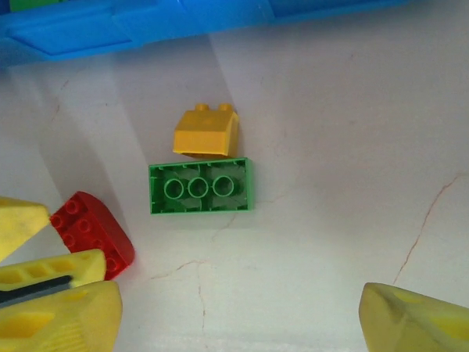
If you're looking at the green lego located at (216, 185) in the image and want to look at the studded red lego located at (86, 226) next, which way do you shift your gaze, right or left?
left

In a mirror-image copy of this picture, where would the green lego located at (216, 185) be relative to the studded red lego located at (86, 226): right or left?
left

